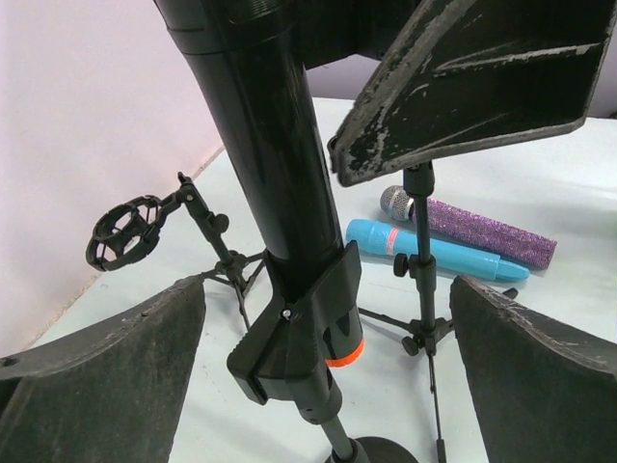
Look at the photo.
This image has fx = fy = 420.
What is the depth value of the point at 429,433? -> The point at 429,433 sits about 40.4 cm away.
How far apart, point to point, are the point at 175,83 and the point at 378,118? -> Close to 76.0 cm.
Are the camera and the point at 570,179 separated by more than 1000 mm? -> No
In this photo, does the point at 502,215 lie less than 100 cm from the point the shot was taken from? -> Yes
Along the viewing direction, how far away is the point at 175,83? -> Roughly 77.2 cm.
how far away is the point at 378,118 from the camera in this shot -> 10.1 cm from the camera.
